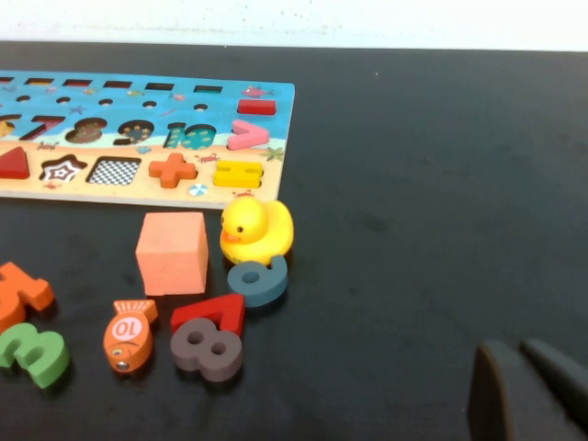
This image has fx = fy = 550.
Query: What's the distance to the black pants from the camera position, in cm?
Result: Not in this picture
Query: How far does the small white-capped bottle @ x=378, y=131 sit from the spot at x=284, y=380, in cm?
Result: No small white-capped bottle in view
